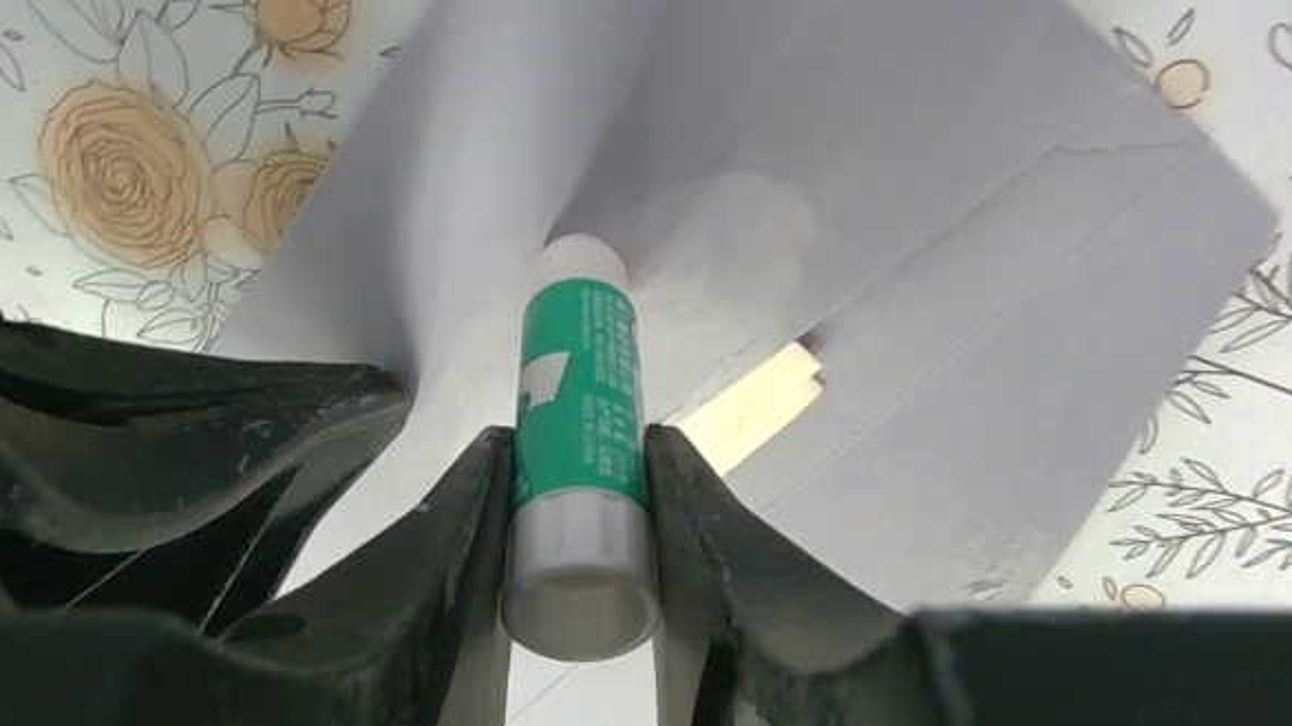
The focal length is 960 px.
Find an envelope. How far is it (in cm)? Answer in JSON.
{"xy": [745, 73], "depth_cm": 15.9}
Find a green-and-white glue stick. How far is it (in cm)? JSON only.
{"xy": [581, 605], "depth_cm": 11.5}
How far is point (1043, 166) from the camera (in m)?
0.154
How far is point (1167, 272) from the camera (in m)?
0.157
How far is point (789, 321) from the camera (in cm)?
17.5
